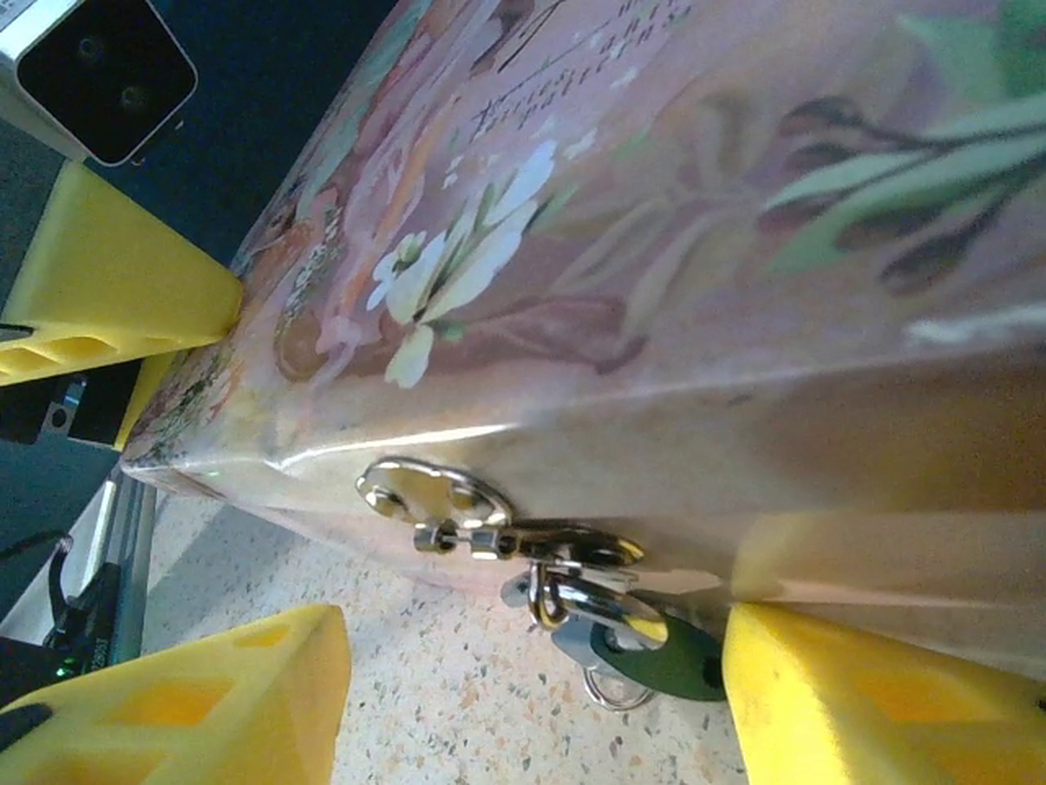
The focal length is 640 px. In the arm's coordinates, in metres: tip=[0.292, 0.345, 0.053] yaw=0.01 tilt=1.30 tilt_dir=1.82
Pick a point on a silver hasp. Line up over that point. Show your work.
Silver hasp: pixel (429, 491)
Spot straight below the gripper: (606, 670)
Offset right in the picture ≈ 0.014 m, ignoring height (the point only appears left of the landing spot because of the viewpoint)
Offset up in the picture ≈ 0.002 m
Picture right, in the arm's axes = (cos(yaw), sin(yaw)) = (cos(0.01), sin(0.01)) = (1.000, 0.010)
Picture up, in the arm's axes = (-sin(yaw), cos(yaw)) = (-0.010, 1.000)
Move = offset right × picture right + offset up × picture up = 0.014 × (1.000, 0.010) + 0.002 × (-0.010, 1.000) = (0.014, 0.002) m
Goal = tip + move = (0.292, 0.345) + (0.014, 0.002) = (0.306, 0.347) m
Length of the move = √(0.014² + 0.002²) = 0.014 m
Lined up before the move (within 0.02 m)? 0.014 < 0.02, so yes
